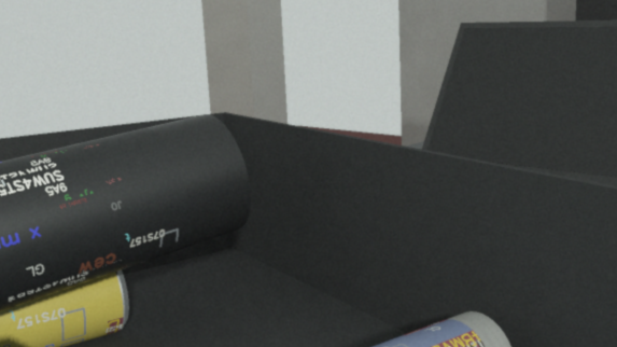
Judging by depth only, is pixel x=551, y=72 nearer to the viewer than pixel x=67, y=305? (Y/N) N
Depth of pixel x=449, y=308 from the viewer in centimeters? No need to be exact. Number only. 42
Tell me which of pixel x=170, y=245 and pixel x=235, y=136 sits nearer to the lens. pixel x=170, y=245
